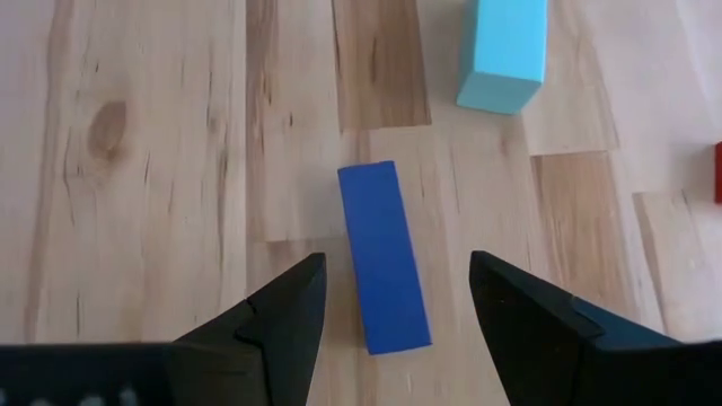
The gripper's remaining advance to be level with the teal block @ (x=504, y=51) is 6.6 cm.
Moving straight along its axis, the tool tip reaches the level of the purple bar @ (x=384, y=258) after 3.4 cm.
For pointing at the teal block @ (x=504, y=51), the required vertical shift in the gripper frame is up.
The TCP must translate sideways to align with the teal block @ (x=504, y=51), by 4.5 cm right.
